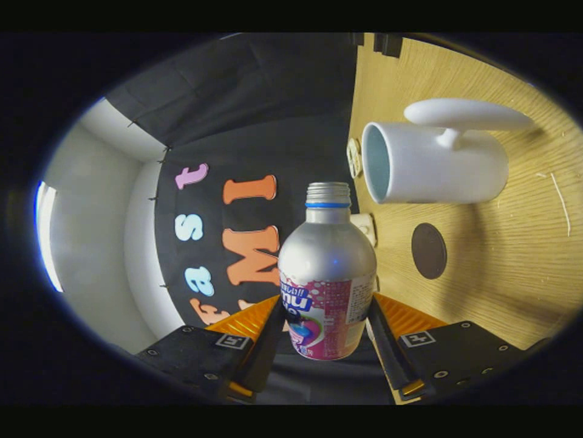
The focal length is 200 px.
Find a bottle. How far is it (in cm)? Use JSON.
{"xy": [327, 263], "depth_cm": 10.0}
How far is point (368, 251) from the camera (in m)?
0.112
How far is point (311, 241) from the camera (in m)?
0.107
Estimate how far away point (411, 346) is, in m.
0.062
